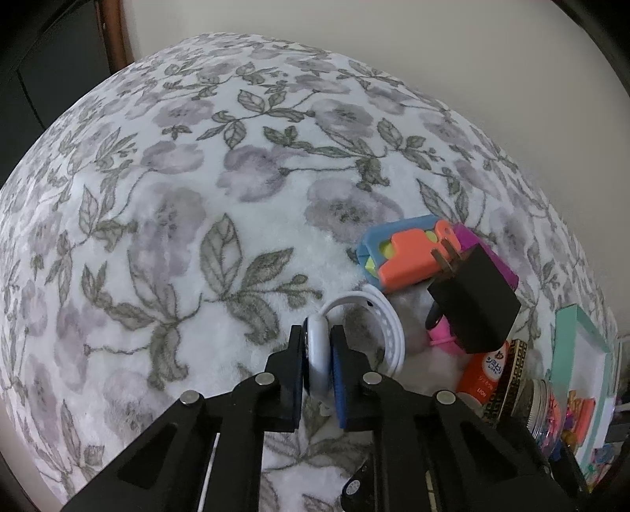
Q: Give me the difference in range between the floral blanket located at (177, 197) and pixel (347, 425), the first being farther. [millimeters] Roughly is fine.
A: 82 millimetres
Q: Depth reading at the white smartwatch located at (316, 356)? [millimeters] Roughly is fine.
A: 95 millimetres
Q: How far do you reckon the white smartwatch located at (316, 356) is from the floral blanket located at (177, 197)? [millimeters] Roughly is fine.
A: 141 millimetres
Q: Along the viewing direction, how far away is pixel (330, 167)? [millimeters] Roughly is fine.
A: 174 millimetres
